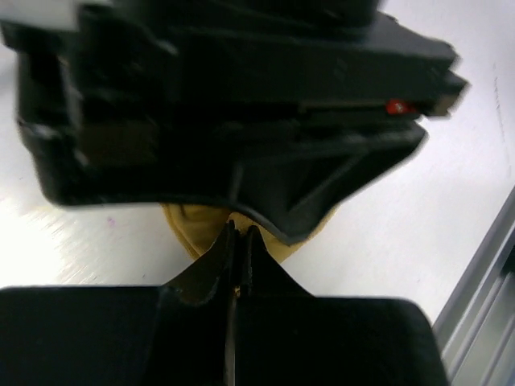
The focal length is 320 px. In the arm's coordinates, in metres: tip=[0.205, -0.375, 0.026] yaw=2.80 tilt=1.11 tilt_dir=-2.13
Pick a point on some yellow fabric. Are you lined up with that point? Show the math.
Yellow fabric: pixel (197, 224)
Spot straight below the gripper: (243, 232)
Gap right in the picture ≈ -0.022 m
Gap up in the picture ≈ 0.003 m
Picture right, in the arm's axes = (cos(yaw), sin(yaw)) = (cos(2.80), sin(2.80)) = (-0.942, 0.335)
Picture up, in the arm's axes = (-sin(yaw), cos(yaw)) = (-0.335, -0.942)
Move = gap right × picture right + gap up × picture up = -0.022 × (-0.942, 0.335) + 0.003 × (-0.335, -0.942) = (0.020, -0.010) m
Goal = tip + move = (0.205, -0.375) + (0.020, -0.010) = (0.225, -0.385) m
Length of the move = √(0.020² + (-0.010)²) = 0.022 m
Lined up (within 0.02 m)? 0.022 ≥ 0.02, so no
